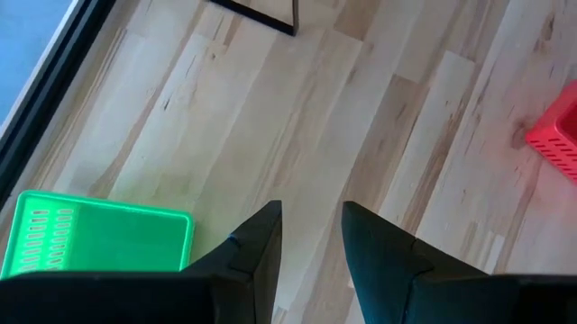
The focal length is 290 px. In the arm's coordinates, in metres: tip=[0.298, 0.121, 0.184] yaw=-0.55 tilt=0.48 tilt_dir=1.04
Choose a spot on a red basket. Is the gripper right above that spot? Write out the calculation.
Red basket: pixel (552, 138)
Spot straight below the gripper: (303, 207)
Offset right in the image ≈ 0.235 m
Offset up in the image ≈ 0.064 m
Image right, in the arm's axes = (cos(yaw), sin(yaw)) = (cos(-0.55), sin(-0.55)) = (0.853, -0.523)
Image up, in the arm's axes = (-sin(yaw), cos(yaw)) = (0.523, 0.853)
Move = offset right · image right + offset up · image up = 0.235 · (0.853, -0.523) + 0.064 · (0.523, 0.853) = (0.234, -0.068) m
Goal = tip + move = (0.298, 0.121) + (0.234, -0.068) = (0.532, 0.053) m
Distance to move = √(0.234² + (-0.068)²) = 0.244 m
Lined up (within 0.02 m)? 0.244 ≥ 0.02, so no
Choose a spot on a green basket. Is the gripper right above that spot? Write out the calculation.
Green basket: pixel (75, 233)
Spot straight below the gripper: (303, 207)
Offset right in the image ≈ -0.237 m
Offset up in the image ≈ -0.026 m
Image right, in the arm's axes = (cos(yaw), sin(yaw)) = (cos(-0.55), sin(-0.55)) = (0.853, -0.523)
Image up, in the arm's axes = (-sin(yaw), cos(yaw)) = (0.523, 0.853)
Move = offset right · image right + offset up · image up = -0.237 · (0.853, -0.523) + (-0.026) · (0.523, 0.853) = (-0.216, 0.102) m
Goal = tip + move = (0.298, 0.121) + (-0.216, 0.102) = (0.082, 0.223) m
Distance to move = √((-0.216)² + 0.102²) = 0.239 m
Lined up (within 0.02 m)? 0.239 ≥ 0.02, so no
